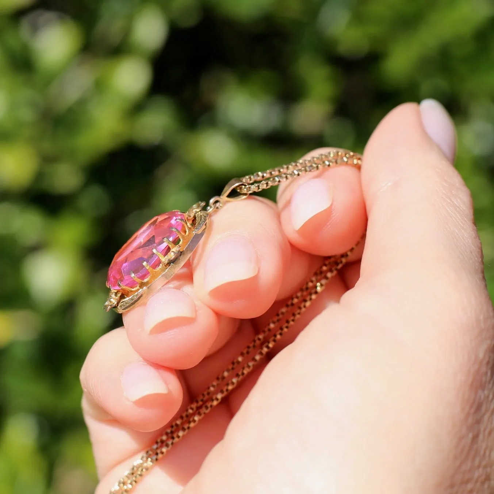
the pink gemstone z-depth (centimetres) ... 13.0
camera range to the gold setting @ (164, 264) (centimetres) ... 13.0
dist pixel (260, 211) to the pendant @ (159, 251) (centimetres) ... 1.9
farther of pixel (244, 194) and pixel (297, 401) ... pixel (244, 194)
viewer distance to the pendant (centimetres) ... 12.9
